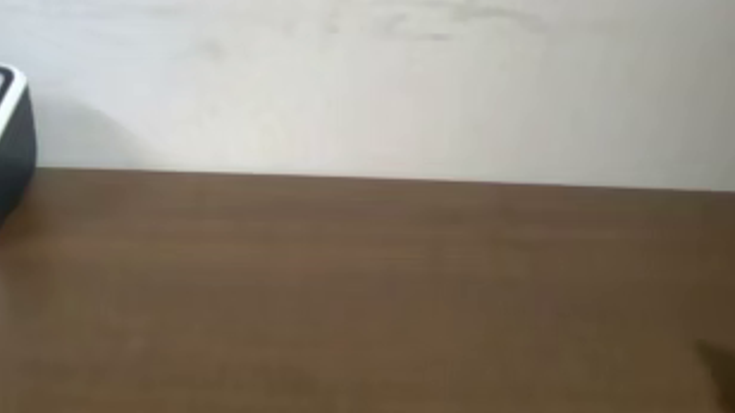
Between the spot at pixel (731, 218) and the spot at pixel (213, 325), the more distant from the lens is the spot at pixel (731, 218).
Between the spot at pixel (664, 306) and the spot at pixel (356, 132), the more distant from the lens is the spot at pixel (356, 132).
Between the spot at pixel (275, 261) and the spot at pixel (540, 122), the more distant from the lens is the spot at pixel (540, 122).
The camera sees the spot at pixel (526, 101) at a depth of 0.626 m.
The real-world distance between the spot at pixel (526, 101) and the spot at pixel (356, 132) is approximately 0.135 m.
